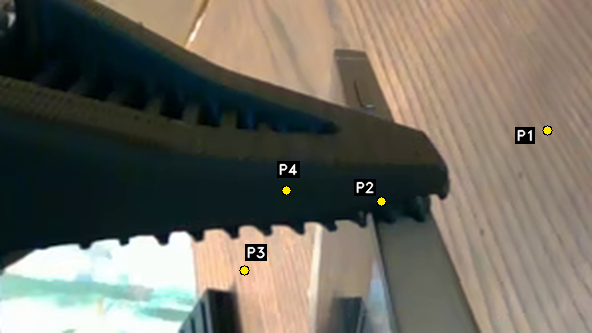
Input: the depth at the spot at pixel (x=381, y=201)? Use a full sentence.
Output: The camera is separated from the spot at pixel (x=381, y=201) by 80 mm.
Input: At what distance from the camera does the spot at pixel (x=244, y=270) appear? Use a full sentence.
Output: In camera coordinates, the spot at pixel (x=244, y=270) has a depth of 477 mm.
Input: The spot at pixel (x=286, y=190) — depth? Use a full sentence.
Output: The spot at pixel (x=286, y=190) lies at roughly 70 mm from the camera.
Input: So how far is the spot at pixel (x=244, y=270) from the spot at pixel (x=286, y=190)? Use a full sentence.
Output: The spot at pixel (x=286, y=190) lies at a distance from the spot at pixel (x=244, y=270) of about 415 mm.
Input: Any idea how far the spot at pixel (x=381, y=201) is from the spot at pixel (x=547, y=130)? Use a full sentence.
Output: The segment joining the spot at pixel (x=381, y=201) and the spot at pixel (x=547, y=130) has a length of 202 mm.
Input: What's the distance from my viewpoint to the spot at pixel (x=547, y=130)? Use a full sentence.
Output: The spot at pixel (x=547, y=130) sits 260 mm from the camera.
